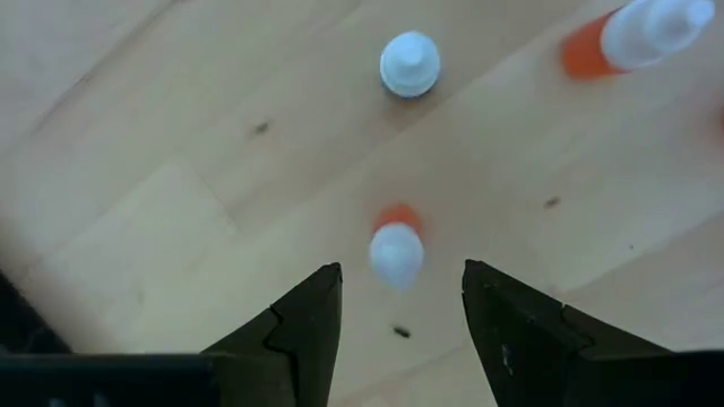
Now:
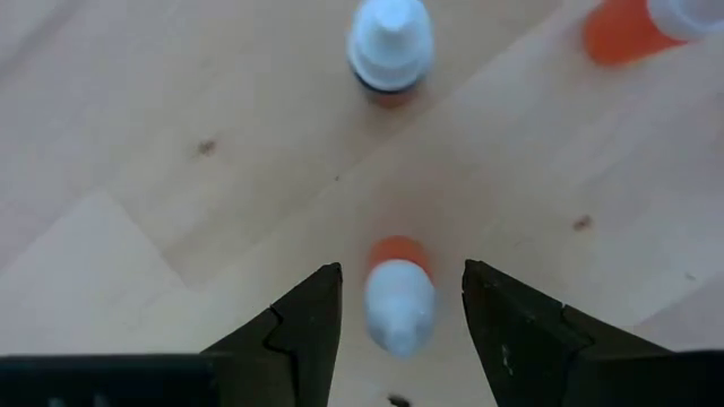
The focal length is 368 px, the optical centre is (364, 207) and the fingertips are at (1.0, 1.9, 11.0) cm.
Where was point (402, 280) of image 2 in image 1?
[402, 234]
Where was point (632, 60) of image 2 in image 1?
[597, 79]
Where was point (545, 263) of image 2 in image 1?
[518, 234]
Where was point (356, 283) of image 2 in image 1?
[368, 238]
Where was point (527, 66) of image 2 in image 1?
[516, 77]
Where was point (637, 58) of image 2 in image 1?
[600, 77]
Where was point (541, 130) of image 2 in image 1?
[523, 129]
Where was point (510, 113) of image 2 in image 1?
[500, 114]
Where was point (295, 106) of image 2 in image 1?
[333, 101]
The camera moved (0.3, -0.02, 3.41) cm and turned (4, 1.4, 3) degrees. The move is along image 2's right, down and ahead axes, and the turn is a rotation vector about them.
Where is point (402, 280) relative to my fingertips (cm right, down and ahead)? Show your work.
In image 1: (402, 234)
Lens distortion: small
With the camera's turn undone = (402, 234) rotated by (-4, -1.4, -3) degrees = (395, 258)
Parallax in y = 258 − 280 = -22 px
Pixels from centre = 258 − 207 = 51 px
Depth = (focal length × move down − pixels from centre × move ahead) / parallax = (368 × (-0.02) − 51 × 3.41) / (-22) = (-7.36 − 173.91) / (-22) = -181.27 / (-22) = 8.2 cm
Right of the camera = (x − centre x) × depth / focal length = (402 − 364) × 8.2 / 368 = 0.8 cm
Down from the camera = (y − centre y) × depth / focal length = (280 − 207) × 8.2 / 368 = 1.6 cm
From the fingertips = (right, down, depth) − fingertips = (0.8, 1.6, 8.2) − (1.0, 1.9, 11.0) = (-0.2, -0.3, -2.8) cm
Between the fingers? maybe
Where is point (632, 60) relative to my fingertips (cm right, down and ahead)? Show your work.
In image 1: (597, 79)
Lens distortion: small
With the camera's turn undone = (597, 79) rotated by (-4, -1.4, -3) degrees = (574, 98)
Parallax in x = 574 − 632 = -58 px
Pixels from centre = 574 − 364 = 210 px
Depth = (focal length × move right − pixels from centre × move ahead) / parallax = (368 × 0.3 − 210 × 3.41) / (-58) = (110.4 − 716.1) / (-58) = -605.7 / (-58) = 10.4 cm
Right of the camera = (x − centre x) × depth / focal length = (632 − 364) × 10.4 / 368 = 7.6 cm
Down from the camera = (y − centre y) × depth / focal length = (60 − 207) × 10.4 / 368 = -4.2 cm
From the fingertips = (right, down, depth) − fingertips = (7.6, -4.2, 10.4) − (1.0, 1.9, 11.0) = (6.6, -6.1, -0.6) cm
Between the fingers? no
